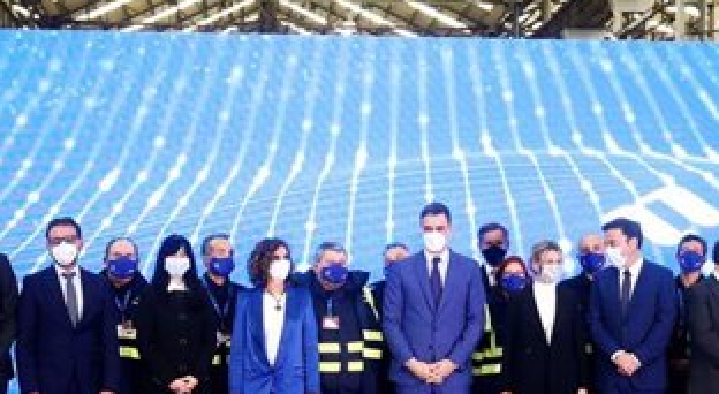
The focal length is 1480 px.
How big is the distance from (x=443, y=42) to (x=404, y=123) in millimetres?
508

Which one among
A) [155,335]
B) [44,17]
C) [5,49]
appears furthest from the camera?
[44,17]

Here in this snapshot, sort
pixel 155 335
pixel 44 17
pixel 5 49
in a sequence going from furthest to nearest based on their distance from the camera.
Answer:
pixel 44 17 > pixel 5 49 > pixel 155 335

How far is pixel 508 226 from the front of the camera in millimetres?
8250

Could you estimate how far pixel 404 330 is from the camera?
23.2 ft

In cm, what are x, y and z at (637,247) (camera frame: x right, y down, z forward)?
(132, 24, 700)

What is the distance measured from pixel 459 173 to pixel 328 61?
0.97m

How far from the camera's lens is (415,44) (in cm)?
829

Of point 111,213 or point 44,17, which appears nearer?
point 111,213

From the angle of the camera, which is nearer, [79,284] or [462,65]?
[79,284]

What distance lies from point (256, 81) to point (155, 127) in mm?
614

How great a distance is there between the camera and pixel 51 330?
22.0 feet

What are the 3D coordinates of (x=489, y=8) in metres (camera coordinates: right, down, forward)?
(2.68, -3.89, 30.41)

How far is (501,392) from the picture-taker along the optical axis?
23.6 feet

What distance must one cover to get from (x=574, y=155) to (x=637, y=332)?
5.32ft

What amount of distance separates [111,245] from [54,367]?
2.16 feet

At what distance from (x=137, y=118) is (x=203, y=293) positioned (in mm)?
1647

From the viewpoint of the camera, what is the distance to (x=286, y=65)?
820 cm

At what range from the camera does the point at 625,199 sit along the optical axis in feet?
27.3

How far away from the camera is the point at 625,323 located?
6998mm

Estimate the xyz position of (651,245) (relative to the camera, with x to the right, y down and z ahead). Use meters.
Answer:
(1.64, 0.27, 8.30)

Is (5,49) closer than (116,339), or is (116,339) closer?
(116,339)

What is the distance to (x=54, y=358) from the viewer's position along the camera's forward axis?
6710mm
